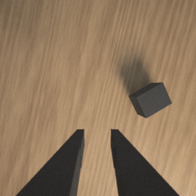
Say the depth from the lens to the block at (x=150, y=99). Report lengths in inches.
7.4
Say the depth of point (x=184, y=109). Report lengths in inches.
9.1
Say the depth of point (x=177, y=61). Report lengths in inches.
8.7
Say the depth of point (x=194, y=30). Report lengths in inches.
8.7
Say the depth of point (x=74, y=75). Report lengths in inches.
7.8
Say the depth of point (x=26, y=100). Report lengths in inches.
7.5
